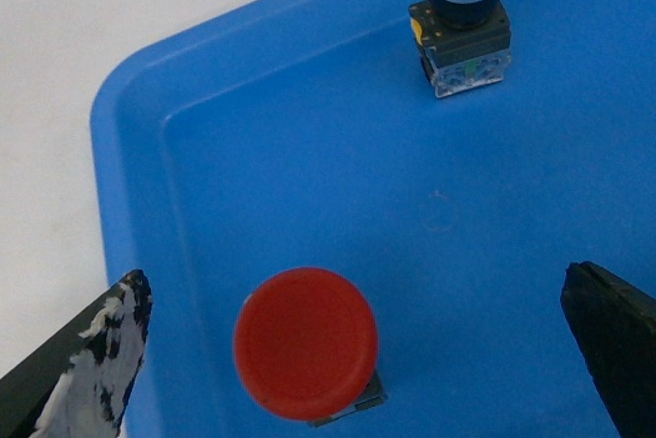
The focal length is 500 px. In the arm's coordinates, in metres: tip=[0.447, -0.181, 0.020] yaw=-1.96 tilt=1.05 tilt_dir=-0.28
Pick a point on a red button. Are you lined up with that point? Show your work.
Red button: pixel (307, 333)
Where the gripper would land if lowered vertically: (376, 319)
Error right in the image ≈ -0.017 m
Error up in the image ≈ -0.003 m
Image right, in the arm's axes = (cos(yaw), sin(yaw)) = (cos(-1.96), sin(-1.96)) = (-0.379, -0.925)
Image up, in the arm's axes = (-sin(yaw), cos(yaw)) = (0.925, -0.379)
Move = error right × image right + error up × image up = -0.017 × (-0.379, -0.925) + (-0.003) × (0.925, -0.379) = (0.004, 0.017) m
New position = tip + move = (0.447, -0.181) + (0.004, 0.017) = (0.451, -0.164) m
Length of the move = √(0.004² + 0.017²) = 0.017 m
Lined up (within 0.02 m)? 0.017 < 0.02, so yes
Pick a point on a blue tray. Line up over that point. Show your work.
Blue tray: pixel (278, 137)
Where the gripper would land if lowered vertically: (376, 319)
Error right in the image ≈ -0.048 m
Error up in the image ≈ 0.107 m
Image right, in the arm's axes = (cos(yaw), sin(yaw)) = (cos(-1.96), sin(-1.96)) = (-0.379, -0.925)
Image up, in the arm's axes = (-sin(yaw), cos(yaw)) = (0.925, -0.379)
Move = error right × image right + error up × image up = -0.048 × (-0.379, -0.925) + 0.107 × (0.925, -0.379) = (0.117, 0.004) m
New position = tip + move = (0.447, -0.181) + (0.117, 0.004) = (0.564, -0.177) m
Length of the move = √(0.117² + 0.004²) = 0.117 m
Lined up to begin with (within 0.02 m)? 0.117 ≥ 0.02, so no
